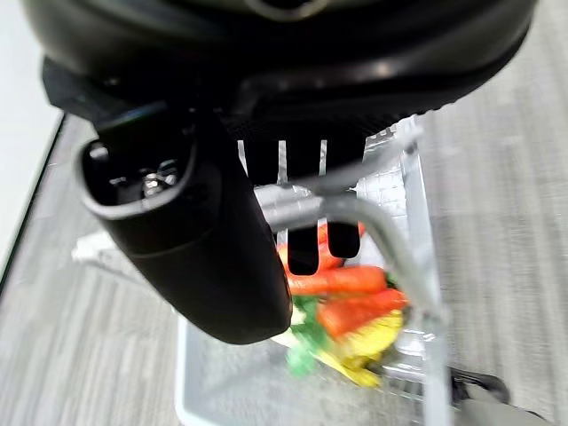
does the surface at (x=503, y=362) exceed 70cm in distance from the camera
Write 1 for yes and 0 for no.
0

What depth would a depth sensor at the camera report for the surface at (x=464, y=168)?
59.9cm from the camera.

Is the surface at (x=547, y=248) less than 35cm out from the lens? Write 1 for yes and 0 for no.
0

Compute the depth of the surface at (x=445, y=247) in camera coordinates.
Approximately 56.9cm.

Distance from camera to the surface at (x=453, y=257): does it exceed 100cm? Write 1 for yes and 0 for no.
0

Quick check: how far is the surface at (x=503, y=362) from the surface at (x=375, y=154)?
That's roughly 56.6cm.

